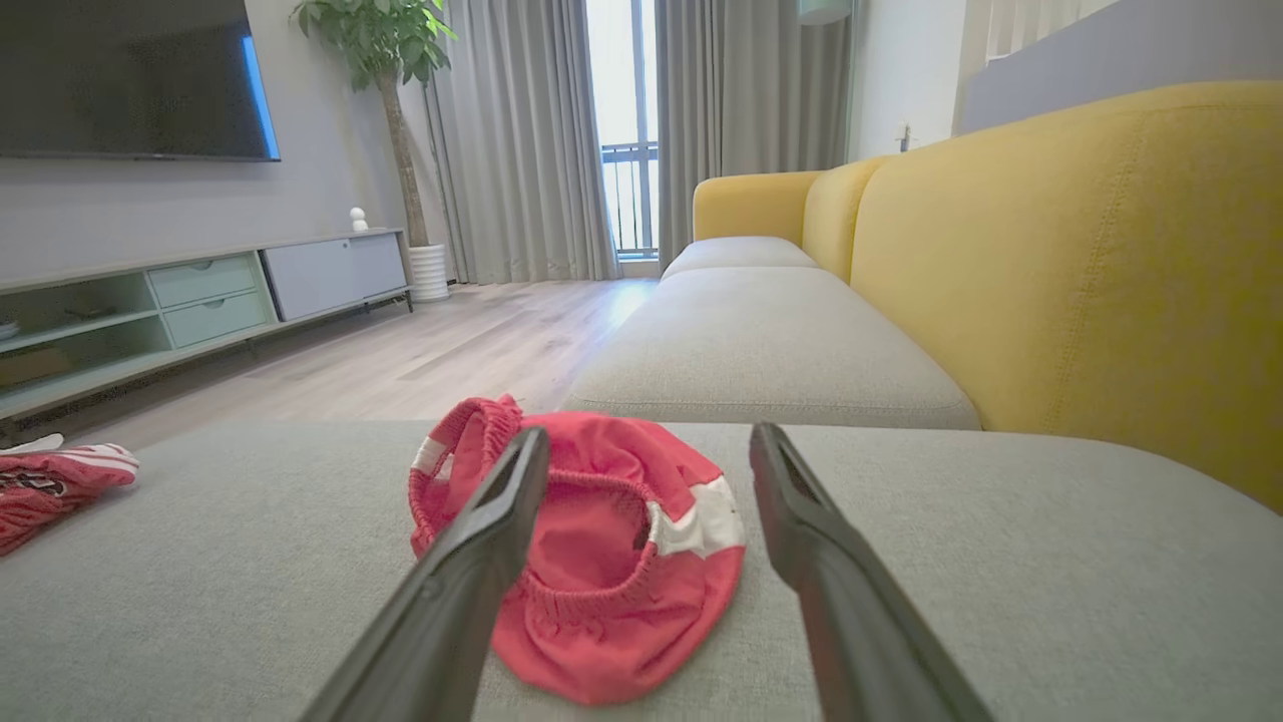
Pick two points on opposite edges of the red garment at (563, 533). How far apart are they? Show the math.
Physical size: about 18.1 cm
Edges: (428, 438), (706, 634)
Size in the image = sqrt((706 - 428)^2 + (634 - 438)^2) = 340 px
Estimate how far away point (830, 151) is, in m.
3.282
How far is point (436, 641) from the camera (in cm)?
6.5
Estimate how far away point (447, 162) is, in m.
3.743
